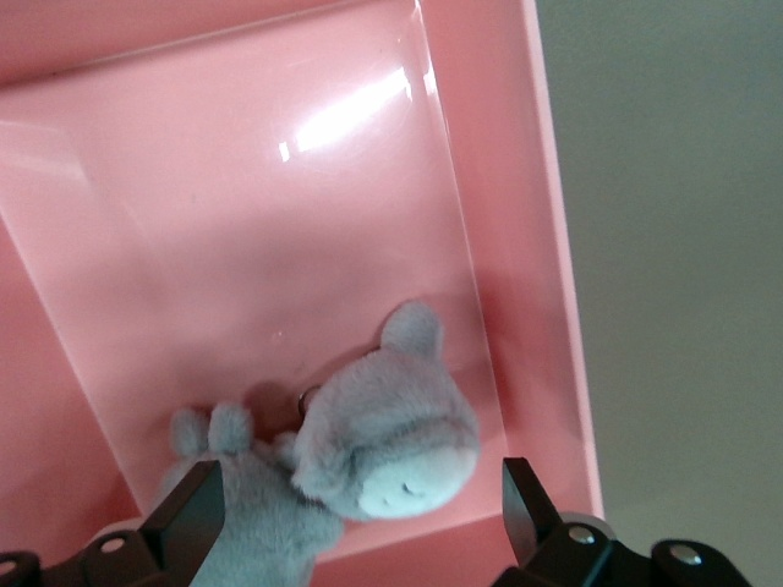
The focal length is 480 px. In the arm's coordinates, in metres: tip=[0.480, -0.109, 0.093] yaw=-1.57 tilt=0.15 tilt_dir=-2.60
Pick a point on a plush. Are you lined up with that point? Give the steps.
Plush: pixel (381, 440)
Spot straight below the gripper: (360, 412)
Offset right in the picture ≈ 0.008 m
Offset up in the picture ≈ -0.009 m
Picture right, in the arm's axes = (cos(yaw), sin(yaw)) = (cos(-1.57), sin(-1.57)) = (0.001, -1.000)
Picture up, in the arm's axes = (-sin(yaw), cos(yaw)) = (1.000, 0.001)
Move = offset right × picture right + offset up × picture up = 0.008 × (0.001, -1.000) + (-0.009) × (1.000, 0.001) = (-0.009, -0.008) m
New position = tip + move = (0.480, -0.109) + (-0.009, -0.008) = (0.471, -0.117) m
Length of the move = √((-0.009)² + (-0.008)²) = 0.012 m
Lined up (within 0.02 m)? 0.012 < 0.02, so yes
